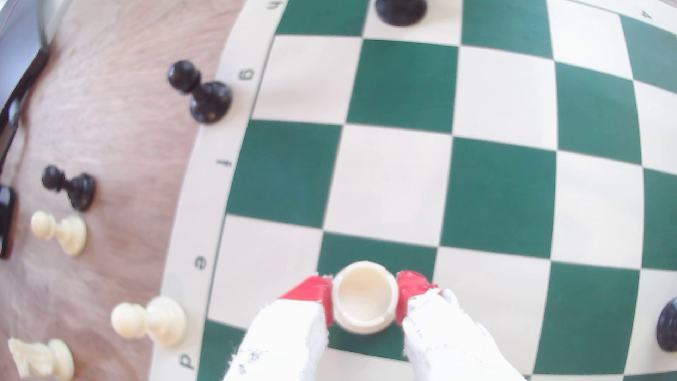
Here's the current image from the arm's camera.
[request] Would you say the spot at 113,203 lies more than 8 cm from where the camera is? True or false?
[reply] True.
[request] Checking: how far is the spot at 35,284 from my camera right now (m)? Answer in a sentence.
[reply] The estimated depth of the spot at 35,284 from the camera is 0.163 m.
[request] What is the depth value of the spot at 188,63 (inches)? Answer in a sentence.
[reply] Along the camera's viewing axis, the spot at 188,63 is 5.3 in out.
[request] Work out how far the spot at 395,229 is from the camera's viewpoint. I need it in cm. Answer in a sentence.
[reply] Seen from the camera, the spot at 395,229 lies at a depth of 13.6 cm.
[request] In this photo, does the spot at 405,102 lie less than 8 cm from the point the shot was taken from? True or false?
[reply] False.
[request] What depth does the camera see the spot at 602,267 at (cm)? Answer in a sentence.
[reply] From where the picture was taken, the spot at 602,267 is about 12.0 cm away.
